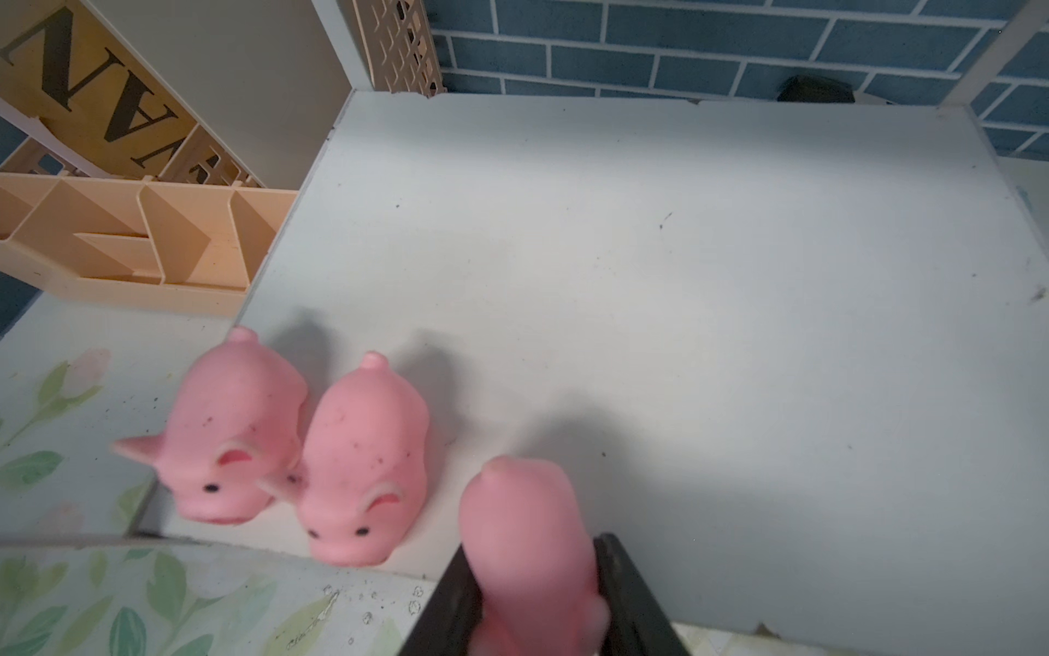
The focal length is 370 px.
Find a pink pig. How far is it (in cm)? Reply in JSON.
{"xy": [355, 488], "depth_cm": 8.7}
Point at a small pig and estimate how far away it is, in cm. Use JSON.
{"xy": [227, 440], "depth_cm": 9.2}
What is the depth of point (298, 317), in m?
0.138
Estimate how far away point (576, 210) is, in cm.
15.4
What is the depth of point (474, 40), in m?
0.462
